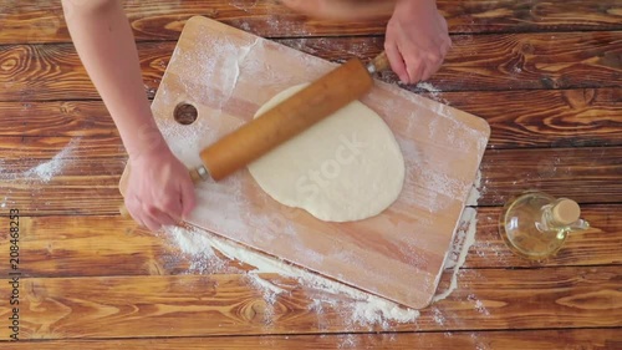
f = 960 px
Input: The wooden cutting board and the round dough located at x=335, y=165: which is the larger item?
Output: the wooden cutting board
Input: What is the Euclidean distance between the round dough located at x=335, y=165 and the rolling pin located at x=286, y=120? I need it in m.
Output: about 0.087 m
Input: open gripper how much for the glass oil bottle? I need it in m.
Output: about 0.084 m
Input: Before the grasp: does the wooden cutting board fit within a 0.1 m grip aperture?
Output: no
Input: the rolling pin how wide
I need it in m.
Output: about 0.041 m
